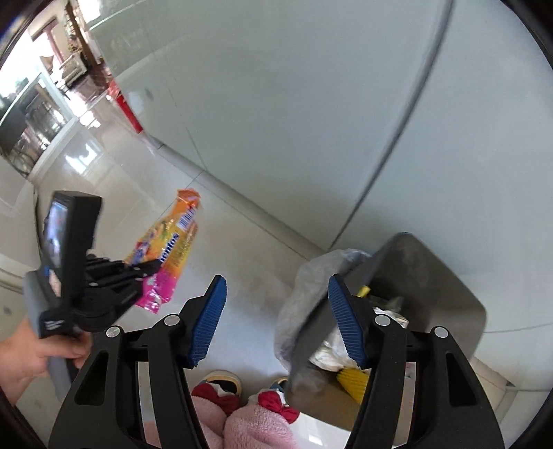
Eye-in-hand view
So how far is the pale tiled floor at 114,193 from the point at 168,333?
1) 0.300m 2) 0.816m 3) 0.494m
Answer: 2
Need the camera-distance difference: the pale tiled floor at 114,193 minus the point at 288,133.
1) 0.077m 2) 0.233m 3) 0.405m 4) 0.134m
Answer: 3
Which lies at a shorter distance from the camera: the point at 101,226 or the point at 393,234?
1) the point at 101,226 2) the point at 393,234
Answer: 2
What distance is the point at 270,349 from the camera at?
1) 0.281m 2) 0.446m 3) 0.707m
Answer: 2
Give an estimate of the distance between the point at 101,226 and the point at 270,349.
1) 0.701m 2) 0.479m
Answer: 1
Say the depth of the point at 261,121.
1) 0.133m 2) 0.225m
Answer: 2
